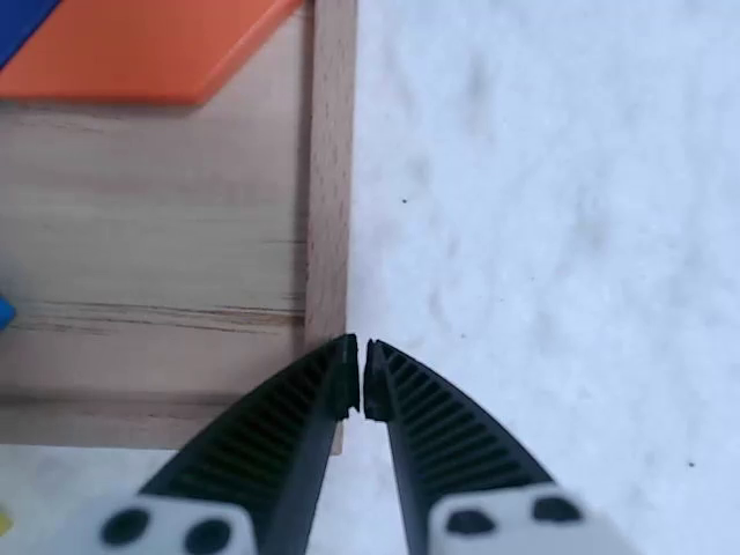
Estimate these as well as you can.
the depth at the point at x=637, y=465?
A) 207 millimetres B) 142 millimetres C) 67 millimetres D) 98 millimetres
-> B
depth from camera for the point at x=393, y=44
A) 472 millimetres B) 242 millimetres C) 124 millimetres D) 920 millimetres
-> C
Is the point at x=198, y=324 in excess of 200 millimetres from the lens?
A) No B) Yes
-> A
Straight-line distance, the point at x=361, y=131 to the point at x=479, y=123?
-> 29 millimetres
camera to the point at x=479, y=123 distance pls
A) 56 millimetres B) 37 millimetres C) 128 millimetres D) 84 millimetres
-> C
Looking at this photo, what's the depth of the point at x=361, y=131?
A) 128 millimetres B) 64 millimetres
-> A
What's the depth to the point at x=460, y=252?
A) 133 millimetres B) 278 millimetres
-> A
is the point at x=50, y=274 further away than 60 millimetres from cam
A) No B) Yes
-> B
